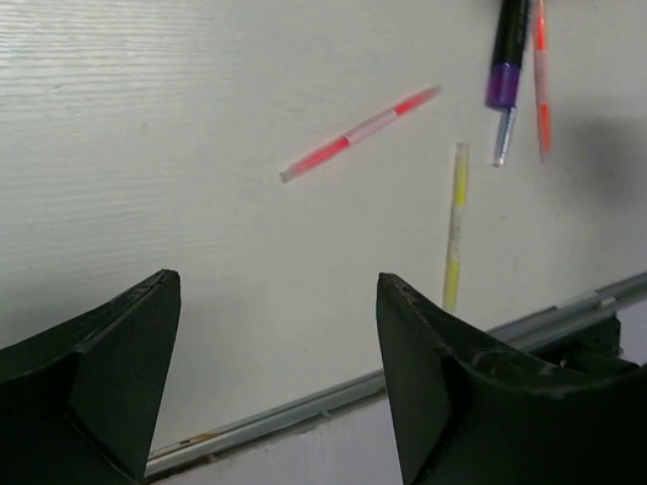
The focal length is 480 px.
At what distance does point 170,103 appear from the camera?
0.909ft

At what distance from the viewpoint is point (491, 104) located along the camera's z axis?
424 mm

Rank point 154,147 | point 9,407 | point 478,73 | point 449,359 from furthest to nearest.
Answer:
point 478,73
point 154,147
point 449,359
point 9,407

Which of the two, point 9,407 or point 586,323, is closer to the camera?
point 9,407

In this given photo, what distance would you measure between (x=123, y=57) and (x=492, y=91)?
11.90 inches

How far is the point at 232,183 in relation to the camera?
0.31 metres

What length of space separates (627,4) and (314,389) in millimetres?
508

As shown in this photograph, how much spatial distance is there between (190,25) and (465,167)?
0.25 metres

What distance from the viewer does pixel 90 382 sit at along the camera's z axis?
8.4cm

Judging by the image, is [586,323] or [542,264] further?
[586,323]

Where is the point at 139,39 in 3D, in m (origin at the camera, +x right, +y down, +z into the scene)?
(-0.104, -0.115, 0.262)

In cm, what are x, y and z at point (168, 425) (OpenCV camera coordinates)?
(-10.0, 11.8, 30.8)

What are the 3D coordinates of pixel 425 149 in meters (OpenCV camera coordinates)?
(0.082, -0.075, 0.391)

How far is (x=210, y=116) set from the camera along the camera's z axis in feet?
0.96

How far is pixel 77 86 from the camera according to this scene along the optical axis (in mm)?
249

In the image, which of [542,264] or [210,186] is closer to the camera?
[210,186]

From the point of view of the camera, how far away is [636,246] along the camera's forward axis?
0.60 m

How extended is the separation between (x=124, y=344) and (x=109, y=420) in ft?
0.05

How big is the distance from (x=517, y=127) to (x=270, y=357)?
304 millimetres

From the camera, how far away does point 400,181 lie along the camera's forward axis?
38.2cm

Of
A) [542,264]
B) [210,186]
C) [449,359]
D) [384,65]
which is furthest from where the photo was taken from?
[542,264]

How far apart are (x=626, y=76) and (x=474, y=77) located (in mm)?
240

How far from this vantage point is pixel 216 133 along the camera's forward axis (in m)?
0.29
